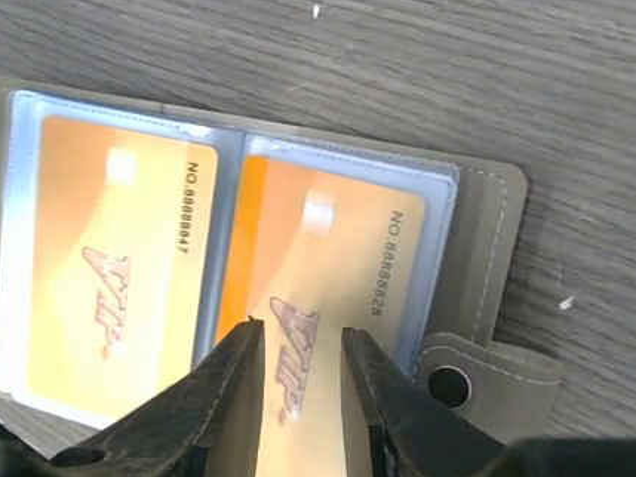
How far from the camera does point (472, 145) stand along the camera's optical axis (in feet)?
0.499

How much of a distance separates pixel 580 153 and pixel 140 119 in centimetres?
11.4

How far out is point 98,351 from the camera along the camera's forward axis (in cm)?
18.9

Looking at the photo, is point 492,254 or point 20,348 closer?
point 492,254

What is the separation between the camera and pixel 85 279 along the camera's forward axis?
0.188 metres

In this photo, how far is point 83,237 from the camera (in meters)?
0.187

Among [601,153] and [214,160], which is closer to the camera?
[601,153]

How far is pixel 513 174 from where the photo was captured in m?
0.148

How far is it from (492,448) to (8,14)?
0.693 feet

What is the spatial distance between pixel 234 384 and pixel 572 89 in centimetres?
9.6

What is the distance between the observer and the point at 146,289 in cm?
17.9

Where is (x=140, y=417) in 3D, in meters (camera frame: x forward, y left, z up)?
(0.090, 0.025, -0.026)

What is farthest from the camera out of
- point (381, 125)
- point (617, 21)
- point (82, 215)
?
point (82, 215)

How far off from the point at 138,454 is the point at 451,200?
0.310 feet

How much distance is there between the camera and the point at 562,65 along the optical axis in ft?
0.467

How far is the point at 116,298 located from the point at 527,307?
11.2 centimetres

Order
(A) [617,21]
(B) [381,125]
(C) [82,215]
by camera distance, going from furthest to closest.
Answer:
(C) [82,215], (B) [381,125], (A) [617,21]

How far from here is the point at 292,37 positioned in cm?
17.0

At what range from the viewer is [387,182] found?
14.9cm

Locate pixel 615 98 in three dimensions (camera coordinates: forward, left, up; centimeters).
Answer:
(13.8, -6.3, 3.0)

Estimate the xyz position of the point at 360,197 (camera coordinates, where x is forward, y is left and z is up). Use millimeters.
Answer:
(152, -10, 9)

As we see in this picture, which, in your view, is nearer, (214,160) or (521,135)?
(521,135)
